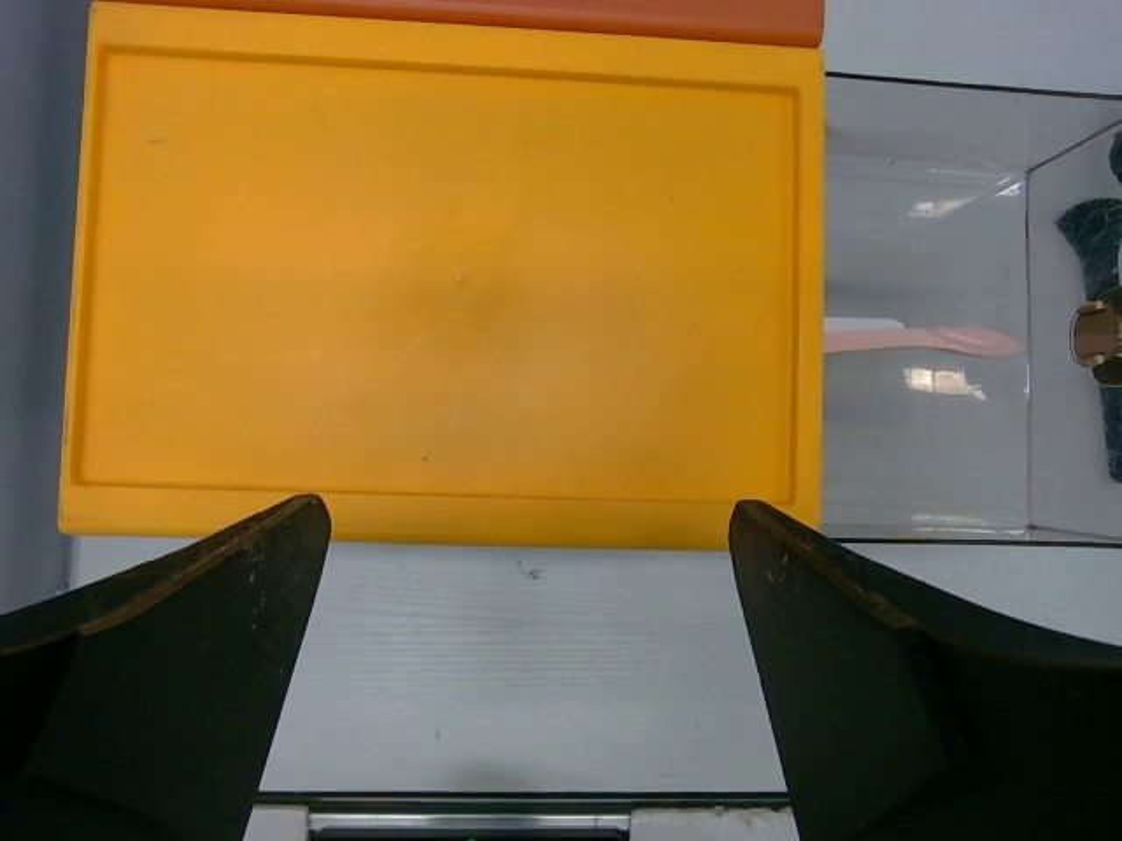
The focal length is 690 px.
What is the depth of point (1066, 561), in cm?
45.5
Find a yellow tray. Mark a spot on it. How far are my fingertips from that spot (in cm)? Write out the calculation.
Where the fingertips would meet: at (528, 510), depth ≈ 14.9 cm
Yellow tray: at (477, 284), depth ≈ 21.2 cm
Ahead = object depth − fingertip depth = 21.2 − 14.9 = 6.3 cm
Right of the fingertips ≈ -1.8 cm
Down from the fingertips ≈ -6.2 cm
Distance = √(ahead² + right² + down²) = √(6.3² + (-1.8)² + (-6.2)²) = 9.0 cm
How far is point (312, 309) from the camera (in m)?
0.21
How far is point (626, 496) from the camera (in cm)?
21.1
